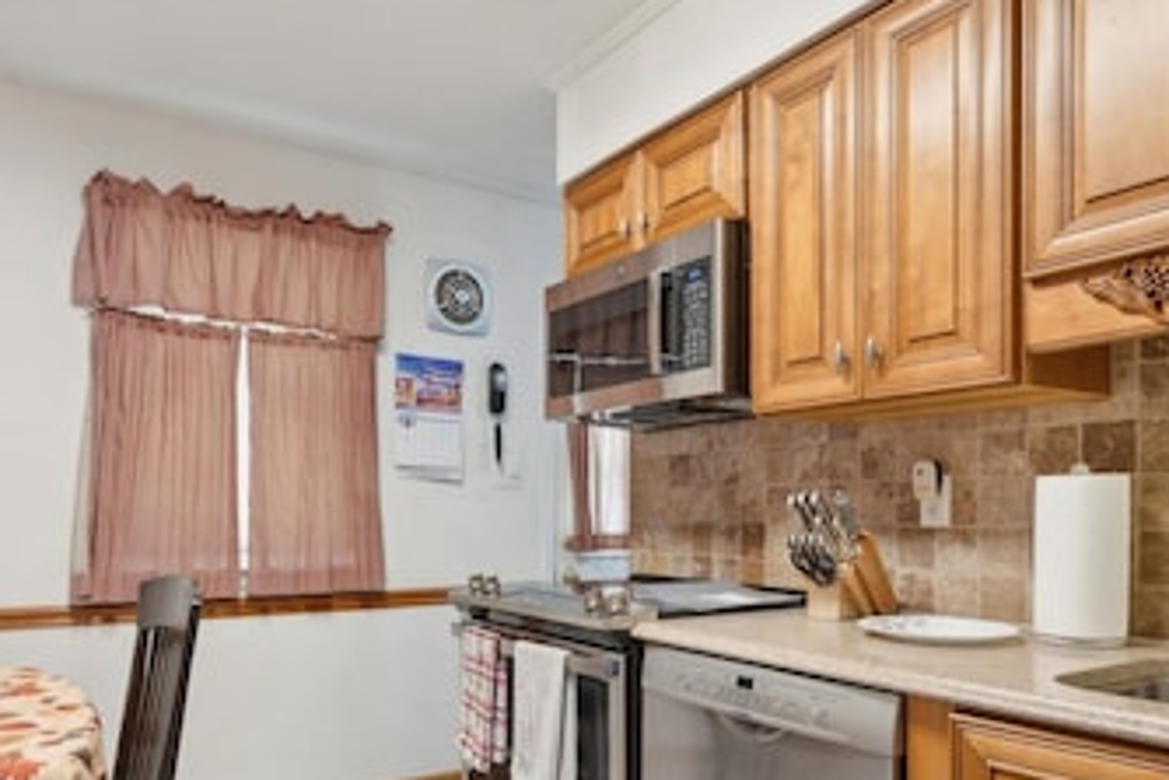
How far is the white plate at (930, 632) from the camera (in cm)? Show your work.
Edges: (859, 627), (1023, 627)
Physical size ≈ 31.8 cm
Size in the image = 1023 - 859 = 164 px
Focal length ≈ 900 px
Depth = focal length * physical size / size in the image = 900 * 31.8 / 164 = 174.5 cm
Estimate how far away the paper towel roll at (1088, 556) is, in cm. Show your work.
Edges: (1084, 467), (1080, 643)
Physical size ≈ 31.0 cm
Size in the image = sqrt((1084 - 1080)^2 + (643 - 467)^2) = 176 px
Depth = focal length * physical size / size in the image = 900 * 31.0 / 176 = 158.5 cm
